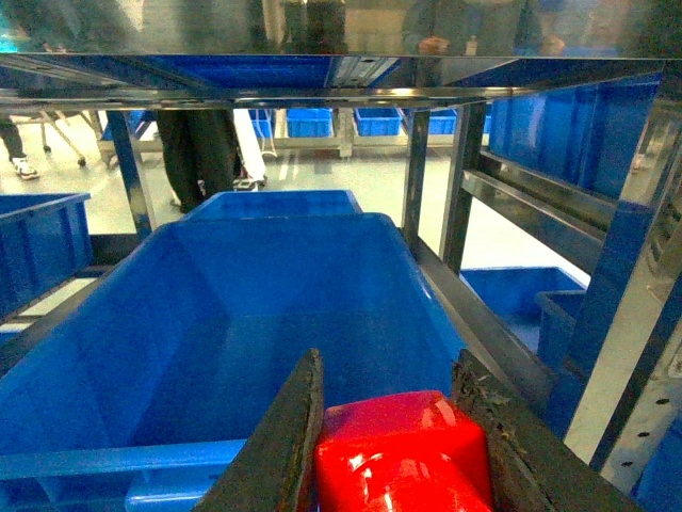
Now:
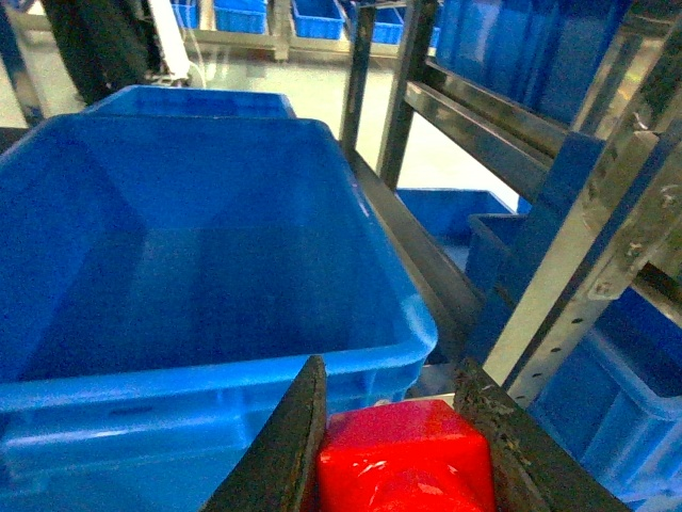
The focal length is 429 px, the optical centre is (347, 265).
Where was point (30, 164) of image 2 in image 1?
[144, 266]
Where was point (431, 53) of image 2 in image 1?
[484, 143]
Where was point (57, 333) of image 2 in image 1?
[154, 412]
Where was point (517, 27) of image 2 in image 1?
[564, 115]
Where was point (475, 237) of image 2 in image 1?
[545, 315]
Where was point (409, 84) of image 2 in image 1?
[465, 173]
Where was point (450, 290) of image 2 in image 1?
[520, 370]
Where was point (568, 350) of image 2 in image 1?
[658, 436]
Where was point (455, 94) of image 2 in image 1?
[510, 179]
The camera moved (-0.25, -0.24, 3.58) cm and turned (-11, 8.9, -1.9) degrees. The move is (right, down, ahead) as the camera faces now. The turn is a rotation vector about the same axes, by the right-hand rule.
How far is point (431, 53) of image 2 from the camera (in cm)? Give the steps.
Same point in image 1: (484, 143)
Lens distortion: small
With the camera's turn undone = (484, 143) rotated by (11, -8.9, 1.9) degrees = (426, 58)
Parallax in x = 426 - 431 = -5 px, too small to triangulate
Estimated depth: about 92.9 cm
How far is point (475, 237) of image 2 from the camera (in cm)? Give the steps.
Same point in image 1: (545, 315)
Lens distortion: small
With the camera's turn undone = (545, 315) rotated by (11, -8.9, 1.9) degrees = (468, 237)
Parallax in x = 468 - 475 = -7 px, too small to triangulate
Estimated depth: about 83.2 cm
